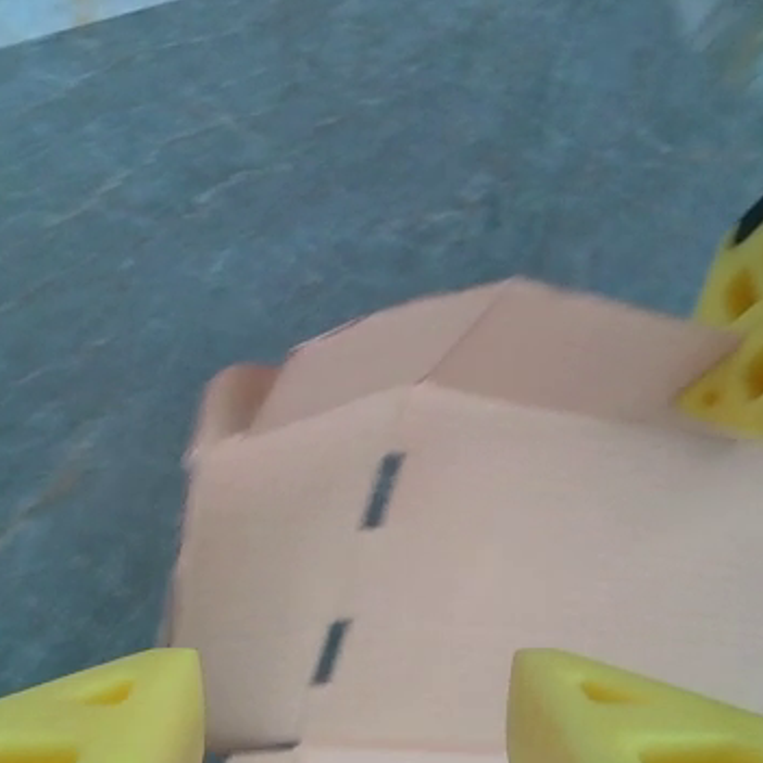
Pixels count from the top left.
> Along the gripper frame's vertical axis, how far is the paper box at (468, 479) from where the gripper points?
3.8 cm down
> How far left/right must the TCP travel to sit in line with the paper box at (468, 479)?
2.6 cm to the right
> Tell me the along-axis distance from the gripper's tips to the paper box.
10.0 cm
